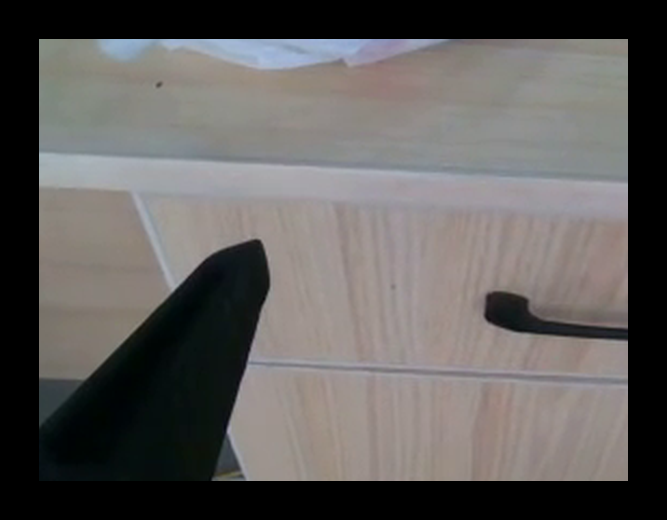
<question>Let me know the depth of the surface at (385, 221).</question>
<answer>around 0.319 m</answer>
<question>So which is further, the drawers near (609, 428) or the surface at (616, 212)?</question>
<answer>the drawers near (609, 428)</answer>
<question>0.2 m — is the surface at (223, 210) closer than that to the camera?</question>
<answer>no</answer>
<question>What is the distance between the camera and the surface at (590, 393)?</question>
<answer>around 0.399 m</answer>
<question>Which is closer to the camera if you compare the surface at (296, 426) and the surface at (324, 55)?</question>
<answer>the surface at (324, 55)</answer>
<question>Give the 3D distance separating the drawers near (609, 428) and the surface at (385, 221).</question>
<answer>around 0.222 m</answer>
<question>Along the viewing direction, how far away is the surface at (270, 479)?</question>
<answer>around 0.528 m</answer>
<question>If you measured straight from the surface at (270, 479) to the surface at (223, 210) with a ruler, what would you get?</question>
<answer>around 0.268 m</answer>
